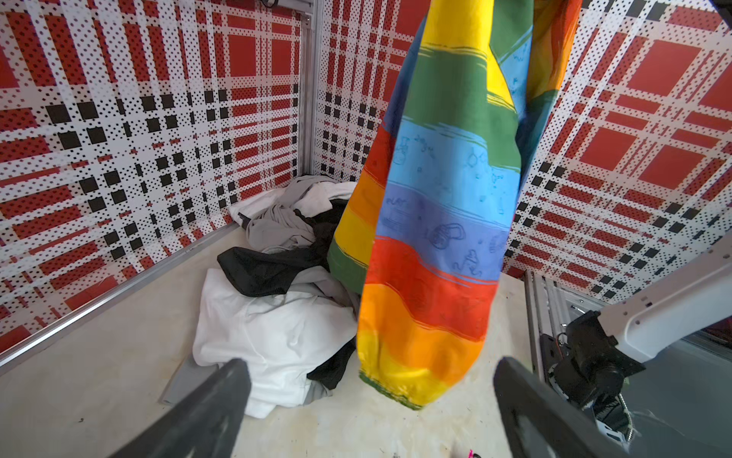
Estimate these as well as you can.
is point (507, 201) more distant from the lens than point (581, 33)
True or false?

False

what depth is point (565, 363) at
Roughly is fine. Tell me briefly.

Depth: 433 millimeters.

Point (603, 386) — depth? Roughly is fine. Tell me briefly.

I'd estimate 373 millimeters.

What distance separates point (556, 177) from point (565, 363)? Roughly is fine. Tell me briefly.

About 376 millimeters, straight-line.

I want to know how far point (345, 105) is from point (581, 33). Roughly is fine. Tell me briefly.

Approximately 528 millimeters.

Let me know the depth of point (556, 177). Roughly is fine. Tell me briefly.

The depth is 596 millimeters.

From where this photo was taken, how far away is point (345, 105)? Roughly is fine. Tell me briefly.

Looks like 725 millimeters.

